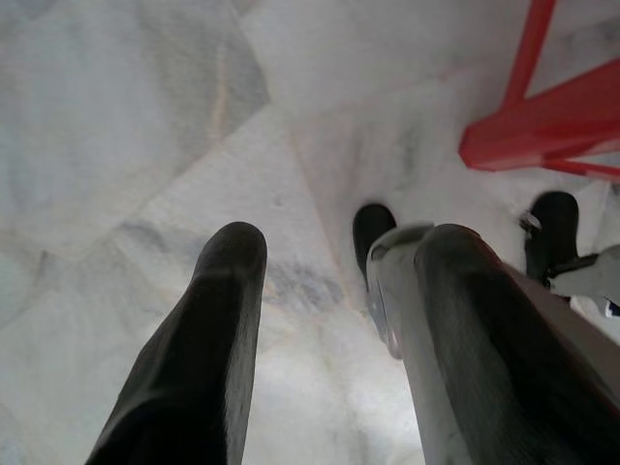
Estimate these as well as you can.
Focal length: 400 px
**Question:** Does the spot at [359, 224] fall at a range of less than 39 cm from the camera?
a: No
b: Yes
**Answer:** a

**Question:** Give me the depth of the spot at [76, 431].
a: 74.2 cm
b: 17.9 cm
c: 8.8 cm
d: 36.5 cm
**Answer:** a

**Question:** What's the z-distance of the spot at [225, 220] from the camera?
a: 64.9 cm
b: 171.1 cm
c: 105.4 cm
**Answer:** a

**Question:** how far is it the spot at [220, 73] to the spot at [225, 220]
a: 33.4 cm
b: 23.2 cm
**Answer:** b

